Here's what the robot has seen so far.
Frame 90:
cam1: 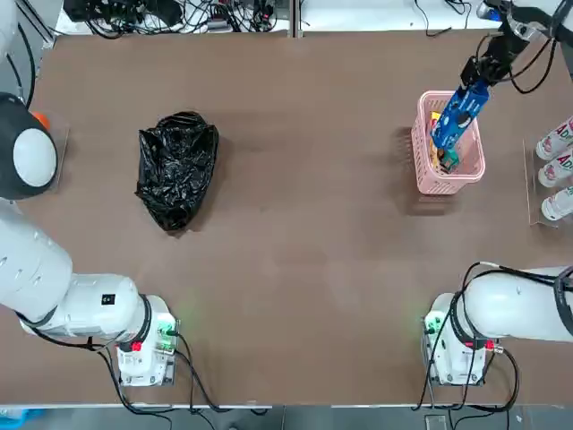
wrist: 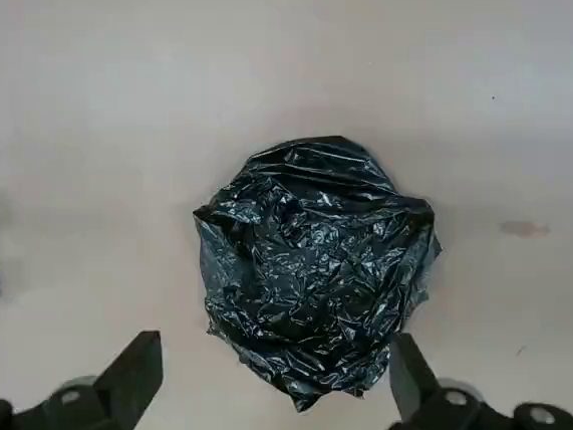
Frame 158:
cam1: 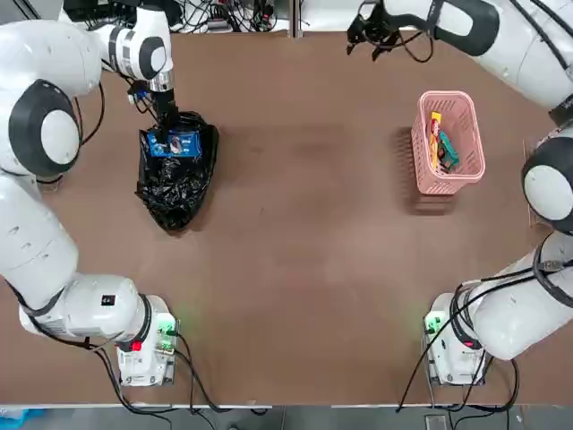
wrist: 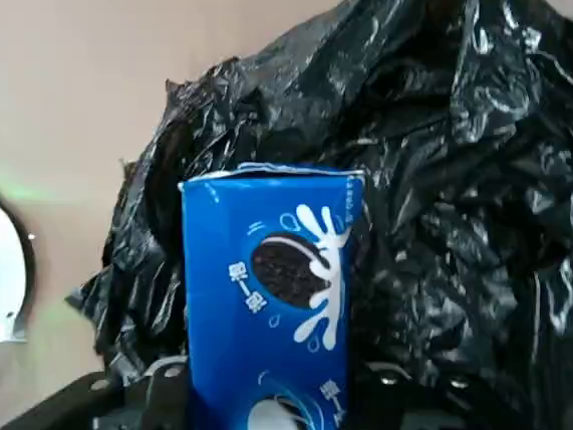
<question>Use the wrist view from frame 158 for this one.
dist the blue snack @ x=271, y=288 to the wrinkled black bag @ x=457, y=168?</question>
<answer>13 cm</answer>
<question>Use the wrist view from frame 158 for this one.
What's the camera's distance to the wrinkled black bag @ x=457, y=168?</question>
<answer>19 cm</answer>
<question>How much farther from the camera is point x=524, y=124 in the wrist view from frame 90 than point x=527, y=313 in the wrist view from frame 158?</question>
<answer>35 cm</answer>
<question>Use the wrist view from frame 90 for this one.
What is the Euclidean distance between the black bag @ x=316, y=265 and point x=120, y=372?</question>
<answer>47 cm</answer>
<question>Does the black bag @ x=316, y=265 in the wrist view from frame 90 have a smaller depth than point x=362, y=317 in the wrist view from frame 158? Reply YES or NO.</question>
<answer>NO</answer>
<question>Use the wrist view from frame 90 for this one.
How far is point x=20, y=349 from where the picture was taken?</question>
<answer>65 cm</answer>
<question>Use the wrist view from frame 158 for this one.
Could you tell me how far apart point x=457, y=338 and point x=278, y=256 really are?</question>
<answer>15 cm</answer>
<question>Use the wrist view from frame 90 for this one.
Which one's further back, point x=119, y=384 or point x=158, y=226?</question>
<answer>point x=158, y=226</answer>
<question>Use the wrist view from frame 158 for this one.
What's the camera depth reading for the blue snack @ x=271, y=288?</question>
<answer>9 cm</answer>
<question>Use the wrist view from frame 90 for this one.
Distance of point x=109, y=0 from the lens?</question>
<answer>51 cm</answer>
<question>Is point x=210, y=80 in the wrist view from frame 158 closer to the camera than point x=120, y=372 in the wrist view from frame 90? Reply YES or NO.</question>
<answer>NO</answer>
